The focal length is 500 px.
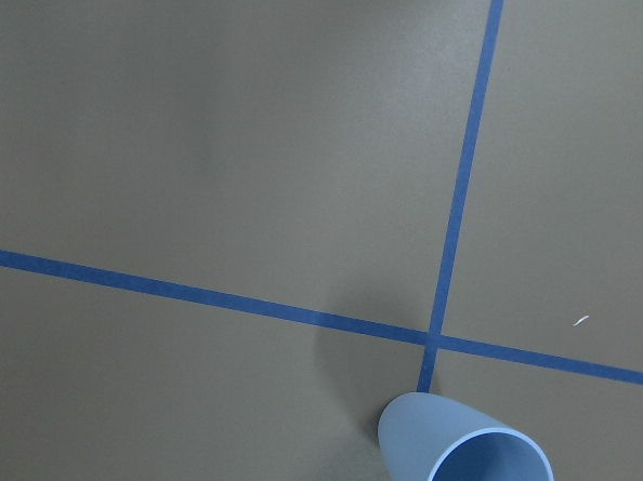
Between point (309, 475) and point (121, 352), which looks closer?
point (121, 352)

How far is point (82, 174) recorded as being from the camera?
1.052ft

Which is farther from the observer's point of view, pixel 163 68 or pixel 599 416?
pixel 599 416

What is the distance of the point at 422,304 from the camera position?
14.52 inches

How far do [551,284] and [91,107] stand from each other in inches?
13.90

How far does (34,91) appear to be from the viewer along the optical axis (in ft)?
1.031

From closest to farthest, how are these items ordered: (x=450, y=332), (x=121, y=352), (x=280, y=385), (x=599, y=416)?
(x=121, y=352), (x=280, y=385), (x=450, y=332), (x=599, y=416)

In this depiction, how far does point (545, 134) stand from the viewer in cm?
38.9

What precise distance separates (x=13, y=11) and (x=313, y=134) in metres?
0.204

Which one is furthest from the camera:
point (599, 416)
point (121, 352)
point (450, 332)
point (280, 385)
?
point (599, 416)

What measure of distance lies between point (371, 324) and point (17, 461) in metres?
0.246

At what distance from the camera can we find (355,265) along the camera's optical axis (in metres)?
0.358

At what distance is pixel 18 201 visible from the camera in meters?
0.313

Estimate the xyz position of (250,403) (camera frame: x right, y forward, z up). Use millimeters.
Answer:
(-49, 343, -112)

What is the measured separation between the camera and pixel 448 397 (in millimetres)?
374

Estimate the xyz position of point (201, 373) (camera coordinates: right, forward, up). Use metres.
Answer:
(-0.080, 0.336, -0.090)

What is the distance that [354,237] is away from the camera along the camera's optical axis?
358 mm

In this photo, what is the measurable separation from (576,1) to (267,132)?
26.4 centimetres

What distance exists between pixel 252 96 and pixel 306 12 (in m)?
0.071

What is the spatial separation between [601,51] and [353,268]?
0.860ft

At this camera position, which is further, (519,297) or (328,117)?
(519,297)

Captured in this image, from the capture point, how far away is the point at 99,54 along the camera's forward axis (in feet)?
1.058

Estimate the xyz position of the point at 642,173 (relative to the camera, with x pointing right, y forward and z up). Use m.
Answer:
(0.257, 0.407, 0.054)
